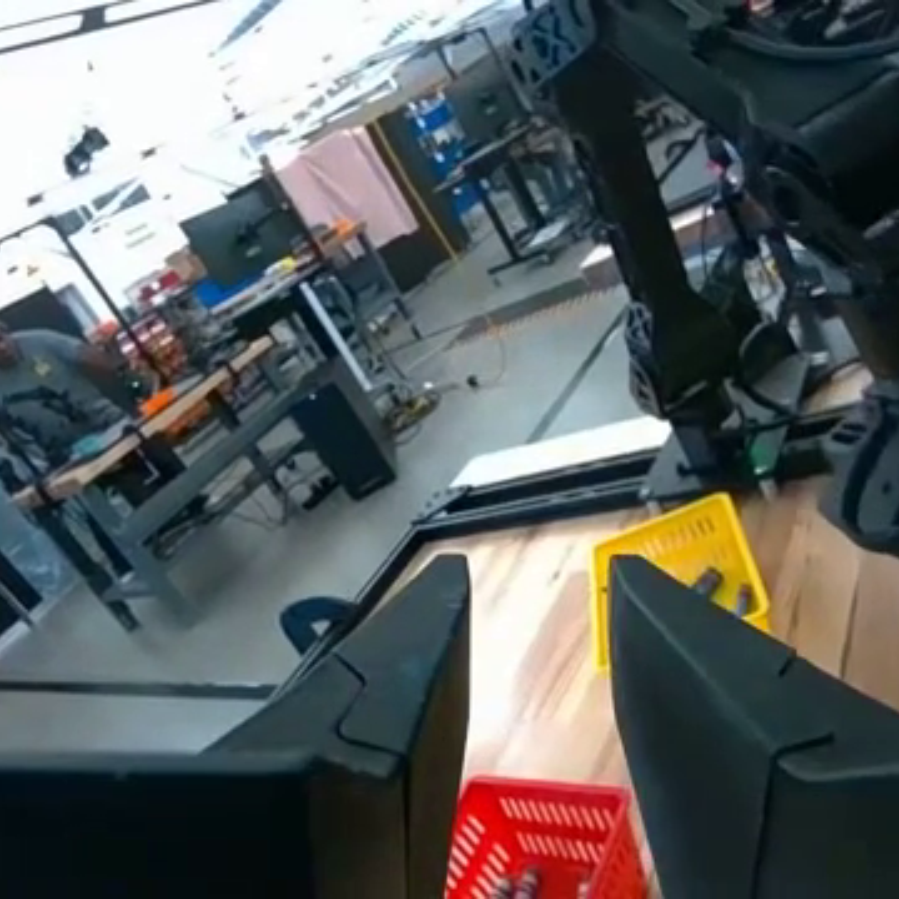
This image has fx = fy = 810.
Along the tool's pointing axis, how far past the tip is the red basket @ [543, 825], in mm? Just the number.
Answer:
261
From the camera's perspective on the wrist, up or down to point at the red basket?
Answer:
down
